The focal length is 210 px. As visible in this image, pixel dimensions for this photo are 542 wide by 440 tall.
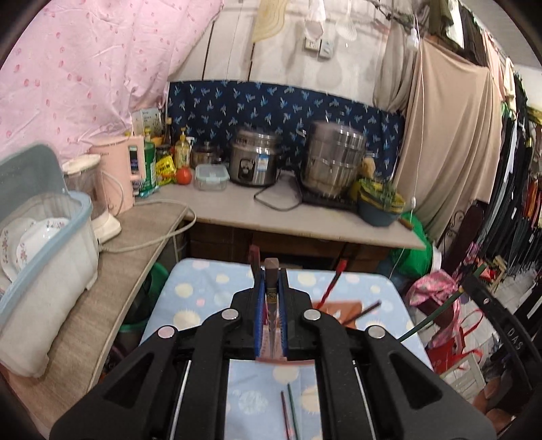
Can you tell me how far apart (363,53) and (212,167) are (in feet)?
3.949

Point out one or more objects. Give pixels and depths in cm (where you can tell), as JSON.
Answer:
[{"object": "red chopstick", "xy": [334, 283], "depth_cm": 32.0}, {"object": "brown chopstick", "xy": [271, 271]}]

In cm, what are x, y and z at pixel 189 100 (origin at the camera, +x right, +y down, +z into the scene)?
(-47.5, -69.7, 100.2)

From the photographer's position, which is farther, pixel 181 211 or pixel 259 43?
pixel 259 43

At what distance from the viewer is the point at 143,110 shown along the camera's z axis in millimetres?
818

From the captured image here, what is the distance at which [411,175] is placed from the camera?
1.032 metres

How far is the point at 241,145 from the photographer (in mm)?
894

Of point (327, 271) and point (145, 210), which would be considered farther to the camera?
point (327, 271)

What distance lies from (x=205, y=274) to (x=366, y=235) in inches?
24.89

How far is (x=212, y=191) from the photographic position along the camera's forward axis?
886 millimetres

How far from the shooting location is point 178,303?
0.432 meters

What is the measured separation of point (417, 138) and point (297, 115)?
72.9cm

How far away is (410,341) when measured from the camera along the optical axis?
0.388m

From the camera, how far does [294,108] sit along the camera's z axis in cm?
103.3

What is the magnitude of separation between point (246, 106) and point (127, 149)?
2.379 feet

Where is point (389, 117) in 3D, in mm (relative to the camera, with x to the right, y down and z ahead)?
(724, -625, 1014)

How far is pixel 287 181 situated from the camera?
1.154 m

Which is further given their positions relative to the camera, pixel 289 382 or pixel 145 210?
pixel 145 210
